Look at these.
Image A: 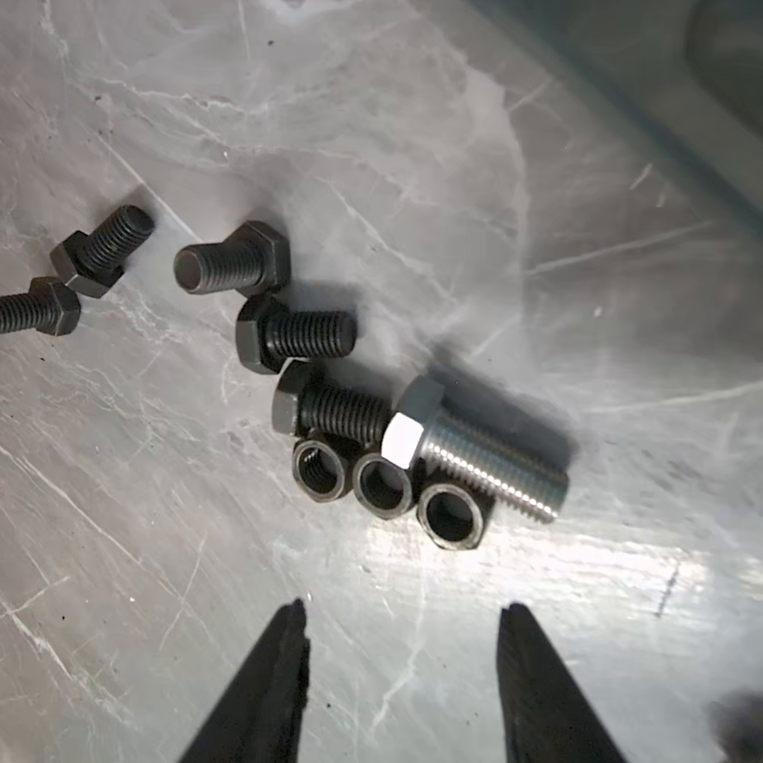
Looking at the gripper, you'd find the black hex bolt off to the left in this shot.
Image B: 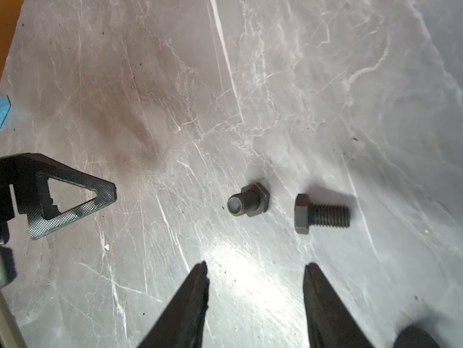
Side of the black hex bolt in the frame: right.
